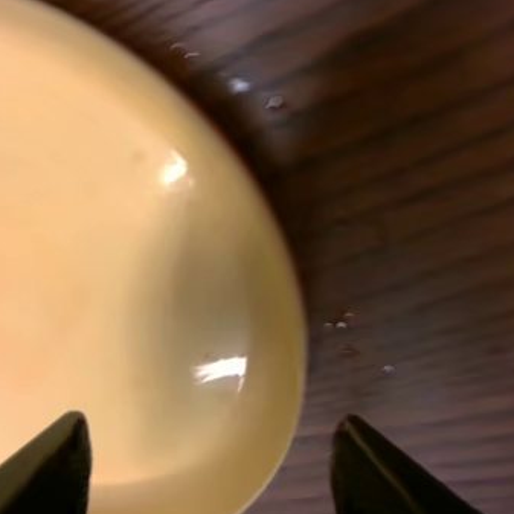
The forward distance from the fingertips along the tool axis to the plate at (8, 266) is 2.5 in.
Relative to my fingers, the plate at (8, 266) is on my left.
